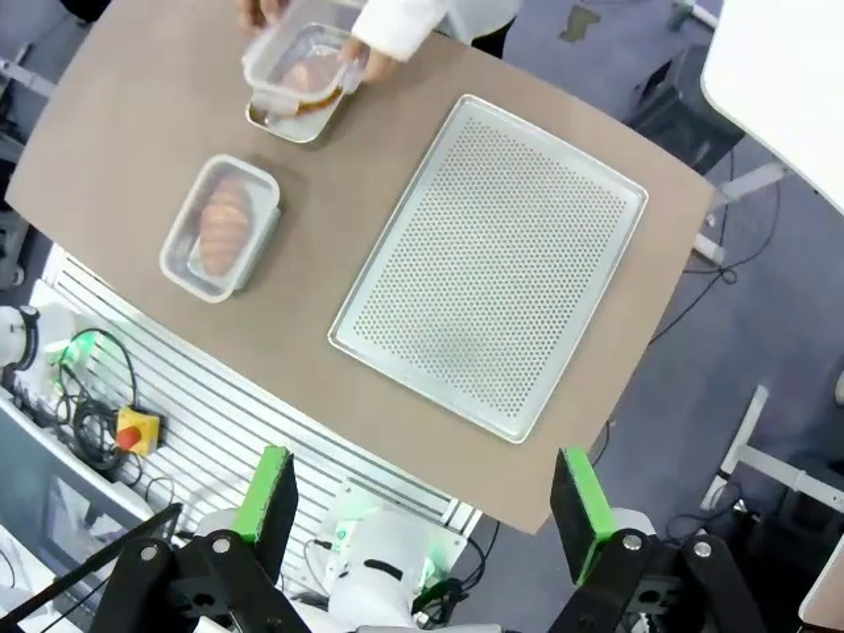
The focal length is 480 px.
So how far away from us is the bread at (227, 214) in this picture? approximately 24.7 inches
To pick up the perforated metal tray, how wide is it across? approximately 12.0 inches
